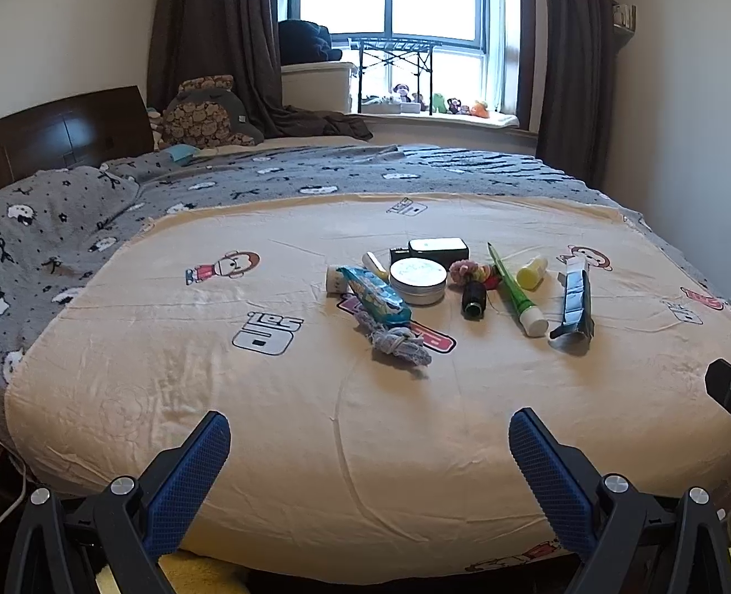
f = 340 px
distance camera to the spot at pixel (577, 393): 0.266 meters
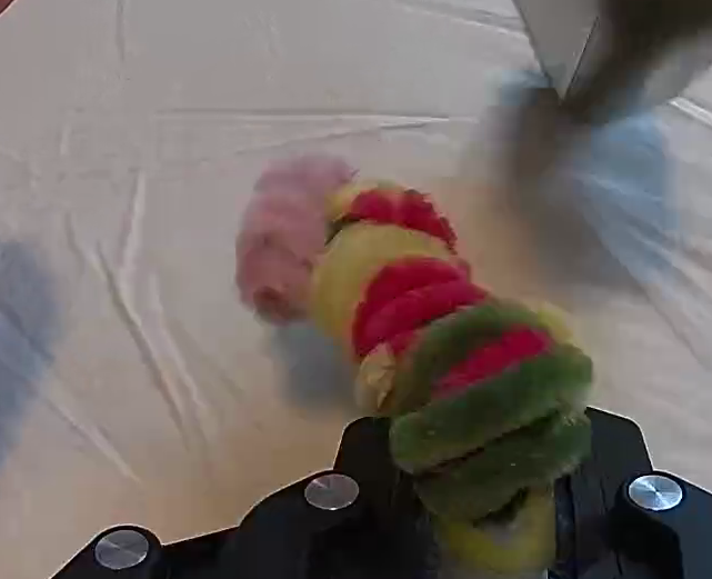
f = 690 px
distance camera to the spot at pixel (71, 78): 0.221 meters
